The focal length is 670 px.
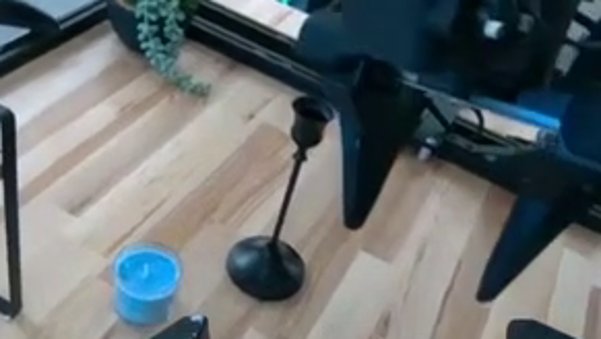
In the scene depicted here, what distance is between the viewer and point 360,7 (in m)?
0.27

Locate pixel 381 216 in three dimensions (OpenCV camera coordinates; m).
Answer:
(0.083, 0.049, 0.691)

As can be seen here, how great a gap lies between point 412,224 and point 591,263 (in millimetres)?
208

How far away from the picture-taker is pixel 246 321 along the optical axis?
54.1 cm

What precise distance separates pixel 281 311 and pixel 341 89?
0.28 meters

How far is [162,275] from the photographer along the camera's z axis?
51.0cm

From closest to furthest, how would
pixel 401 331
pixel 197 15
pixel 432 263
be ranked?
pixel 401 331
pixel 432 263
pixel 197 15

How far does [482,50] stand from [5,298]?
40.3cm

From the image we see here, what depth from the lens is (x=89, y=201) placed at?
59.9cm

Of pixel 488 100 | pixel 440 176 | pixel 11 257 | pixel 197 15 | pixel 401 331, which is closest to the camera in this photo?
pixel 488 100

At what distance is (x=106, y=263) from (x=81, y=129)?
0.595ft

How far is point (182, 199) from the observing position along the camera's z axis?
0.63m

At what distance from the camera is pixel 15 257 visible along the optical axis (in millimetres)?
456

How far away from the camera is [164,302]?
19.72 inches

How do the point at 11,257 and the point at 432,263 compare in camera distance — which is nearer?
the point at 11,257

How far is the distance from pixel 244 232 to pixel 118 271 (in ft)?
0.50

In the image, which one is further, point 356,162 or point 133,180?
point 133,180

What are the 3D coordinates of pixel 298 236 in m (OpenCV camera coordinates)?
(-0.002, 0.065, 0.636)

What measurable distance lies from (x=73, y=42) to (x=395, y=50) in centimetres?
61.7

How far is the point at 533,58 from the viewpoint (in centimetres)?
27.9

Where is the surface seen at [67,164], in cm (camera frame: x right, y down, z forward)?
(-21.9, -0.4, 63.0)

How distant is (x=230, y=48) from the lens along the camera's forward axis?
856 millimetres

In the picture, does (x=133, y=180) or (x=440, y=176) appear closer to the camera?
(x=133, y=180)
